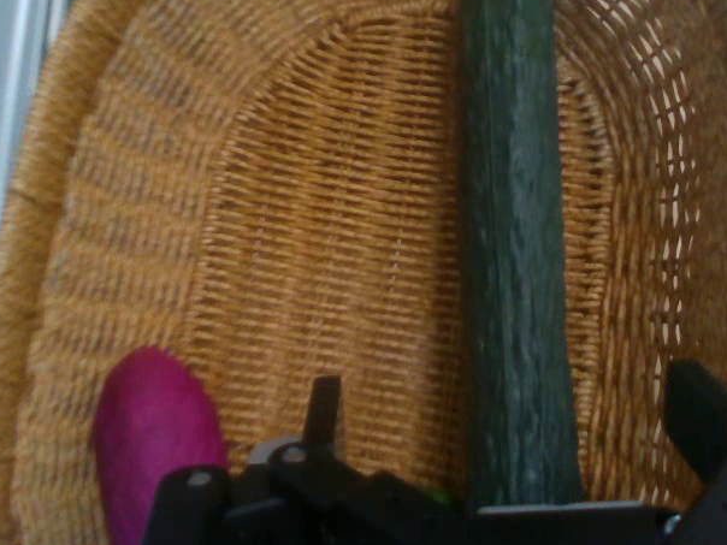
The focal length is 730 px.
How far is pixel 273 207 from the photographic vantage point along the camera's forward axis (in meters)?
0.324

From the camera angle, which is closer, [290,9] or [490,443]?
[490,443]

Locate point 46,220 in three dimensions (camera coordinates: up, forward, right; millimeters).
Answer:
(20, 290, -125)

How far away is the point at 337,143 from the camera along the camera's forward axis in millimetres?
324

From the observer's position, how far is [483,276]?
0.262 meters

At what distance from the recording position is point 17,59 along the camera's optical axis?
36.7 centimetres

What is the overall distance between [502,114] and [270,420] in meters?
0.154

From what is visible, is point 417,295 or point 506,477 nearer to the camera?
point 506,477

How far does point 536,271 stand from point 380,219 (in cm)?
8.0

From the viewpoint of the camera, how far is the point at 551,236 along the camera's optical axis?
0.866 feet

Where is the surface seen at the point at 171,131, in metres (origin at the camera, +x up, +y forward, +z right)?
(0.062, 0.324, -0.085)

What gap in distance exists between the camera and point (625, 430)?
27.4 centimetres

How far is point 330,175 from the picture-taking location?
322 millimetres

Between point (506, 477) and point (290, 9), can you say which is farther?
point (290, 9)

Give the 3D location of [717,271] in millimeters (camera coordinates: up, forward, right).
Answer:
(0, 267, 129)

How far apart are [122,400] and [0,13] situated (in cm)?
22.4

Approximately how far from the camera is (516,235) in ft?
0.854

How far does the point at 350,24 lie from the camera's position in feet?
1.094

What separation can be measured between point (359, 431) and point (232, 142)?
0.142 meters

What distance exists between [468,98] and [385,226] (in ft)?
0.211
